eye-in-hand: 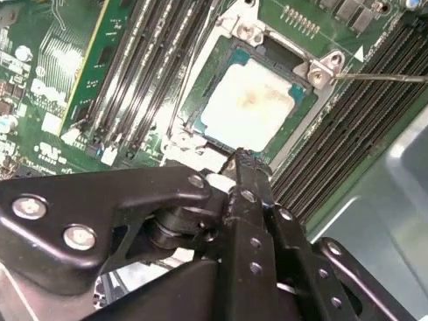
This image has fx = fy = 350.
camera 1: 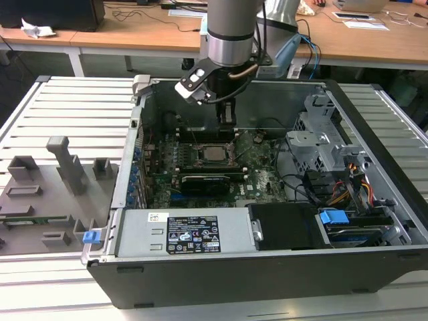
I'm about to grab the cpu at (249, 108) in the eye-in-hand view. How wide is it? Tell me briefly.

The width across the cpu at (249, 108) in the eye-in-hand view works out to 4.3cm.

